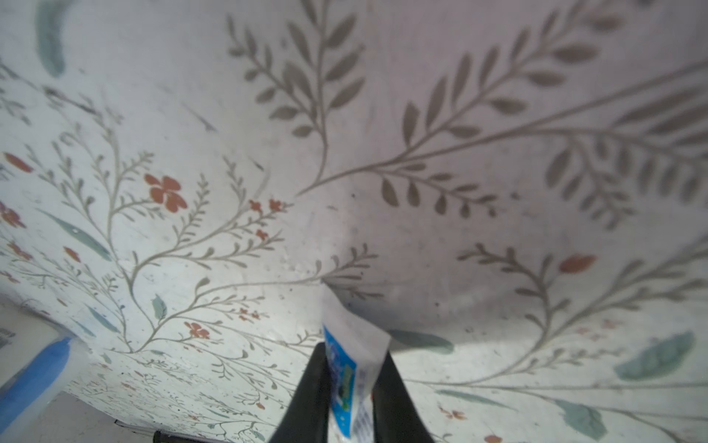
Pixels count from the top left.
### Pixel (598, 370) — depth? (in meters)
0.077m

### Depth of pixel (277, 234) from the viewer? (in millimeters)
76mm

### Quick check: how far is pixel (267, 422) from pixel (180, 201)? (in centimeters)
21.7cm

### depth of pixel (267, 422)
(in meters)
0.213m

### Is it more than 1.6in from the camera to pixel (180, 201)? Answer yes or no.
yes

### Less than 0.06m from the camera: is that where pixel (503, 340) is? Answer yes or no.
no

